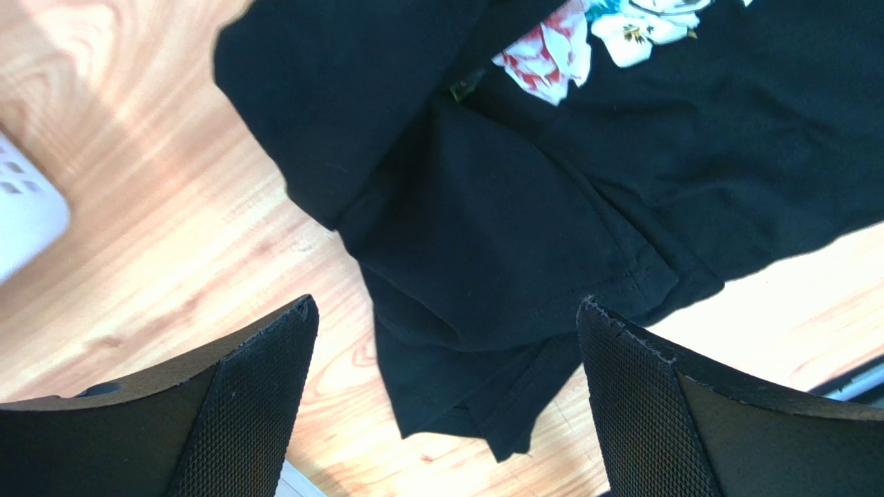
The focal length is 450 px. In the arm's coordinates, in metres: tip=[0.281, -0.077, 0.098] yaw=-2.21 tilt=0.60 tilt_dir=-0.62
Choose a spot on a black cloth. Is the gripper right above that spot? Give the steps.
Black cloth: at (511, 204)
Going straight down, the gripper lands at: (448, 265)
Gap right in the picture ≈ 0.026 m
Gap up in the picture ≈ 0.028 m
Picture right, in the arm's axes = (cos(yaw), sin(yaw)) = (cos(-2.21), sin(-2.21)) = (-0.597, -0.803)
Picture up, in the arm's axes = (-sin(yaw), cos(yaw)) = (0.803, -0.597)
Move = gap right × picture right + gap up × picture up = 0.026 × (-0.597, -0.803) + 0.028 × (0.803, -0.597) = (0.007, -0.038) m
Goal = tip + move = (0.281, -0.077) + (0.007, -0.038) = (0.288, -0.115) m
Length of the move = √(0.007² + (-0.038)²) = 0.039 m
Lined up (within 0.02 m)? 0.039 ≥ 0.02, so no
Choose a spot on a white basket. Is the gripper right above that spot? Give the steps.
White basket: at (35, 215)
Going straight down, the gripper lands at: (448, 265)
Gap right in the picture ≈ -0.187 m
Gap up in the picture ≈ 0.019 m
Picture right, in the arm's axes = (cos(yaw), sin(yaw)) = (cos(-2.21), sin(-2.21)) = (-0.597, -0.803)
Picture up, in the arm's axes = (-sin(yaw), cos(yaw)) = (0.803, -0.597)
Move = gap right × picture right + gap up × picture up = -0.187 × (-0.597, -0.803) + 0.019 × (0.803, -0.597) = (0.127, 0.139) m
Goal = tip + move = (0.281, -0.077) + (0.127, 0.139) = (0.408, 0.062) m
Length of the move = √(0.127² + 0.139²) = 0.188 m
Lined up (within 0.02 m)? 0.188 ≥ 0.02, so no
